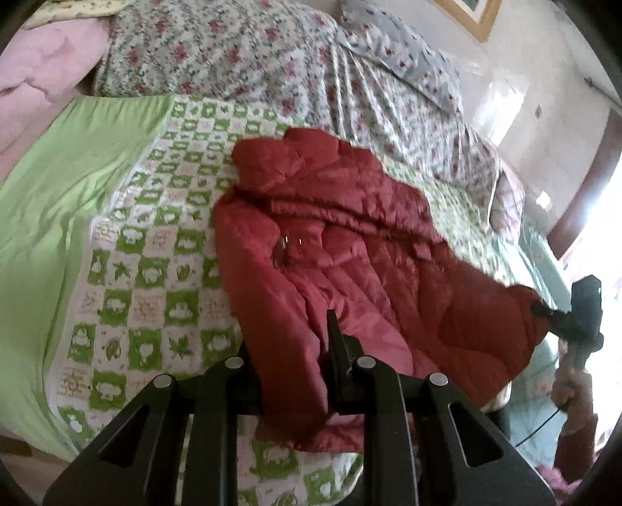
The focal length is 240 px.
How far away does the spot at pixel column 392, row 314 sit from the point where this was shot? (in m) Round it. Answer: 0.30
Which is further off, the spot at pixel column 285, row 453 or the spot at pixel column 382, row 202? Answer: spot at pixel column 382, row 202
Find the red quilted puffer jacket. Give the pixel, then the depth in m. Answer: column 350, row 265, 0.33 metres
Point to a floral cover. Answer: column 271, row 65
